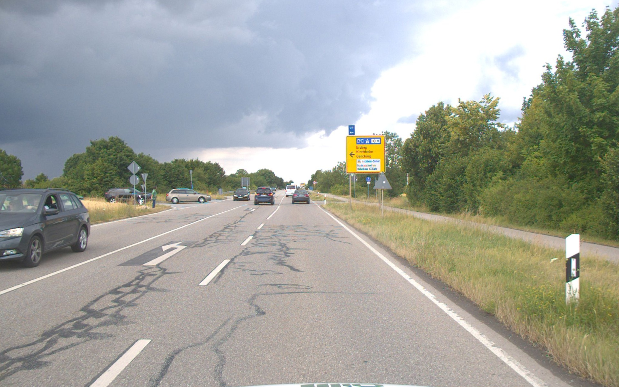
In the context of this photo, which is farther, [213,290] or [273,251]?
[273,251]

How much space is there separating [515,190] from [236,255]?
17.0 metres

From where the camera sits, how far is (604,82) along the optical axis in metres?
18.7

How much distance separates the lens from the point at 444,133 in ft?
137

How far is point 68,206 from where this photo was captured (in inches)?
476

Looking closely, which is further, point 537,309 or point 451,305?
point 451,305

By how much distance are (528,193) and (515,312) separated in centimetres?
1874

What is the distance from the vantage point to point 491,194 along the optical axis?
85.0 ft

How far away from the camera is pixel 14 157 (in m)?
77.0

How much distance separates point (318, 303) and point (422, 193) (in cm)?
3871

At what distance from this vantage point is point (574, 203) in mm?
19282

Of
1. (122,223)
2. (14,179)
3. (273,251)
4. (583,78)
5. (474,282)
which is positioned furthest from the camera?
(14,179)

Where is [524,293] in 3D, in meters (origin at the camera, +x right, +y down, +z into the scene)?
(2.46, 1.15, 6.10)

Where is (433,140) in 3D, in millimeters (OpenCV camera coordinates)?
(9673, -3856, 42200)

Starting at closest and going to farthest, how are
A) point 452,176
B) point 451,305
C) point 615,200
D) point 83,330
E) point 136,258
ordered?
1. point 83,330
2. point 451,305
3. point 136,258
4. point 615,200
5. point 452,176

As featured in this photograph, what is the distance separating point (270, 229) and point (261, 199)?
94.4 ft

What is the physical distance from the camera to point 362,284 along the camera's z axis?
8.46 meters

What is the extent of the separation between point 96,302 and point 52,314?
683 mm

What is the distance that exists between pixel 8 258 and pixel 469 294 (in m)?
8.50

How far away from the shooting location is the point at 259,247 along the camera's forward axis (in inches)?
534

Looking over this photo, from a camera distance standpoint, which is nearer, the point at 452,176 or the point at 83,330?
the point at 83,330

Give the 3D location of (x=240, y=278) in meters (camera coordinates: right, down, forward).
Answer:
(-1.27, 1.43, 8.93)

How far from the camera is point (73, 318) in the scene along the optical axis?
599 centimetres
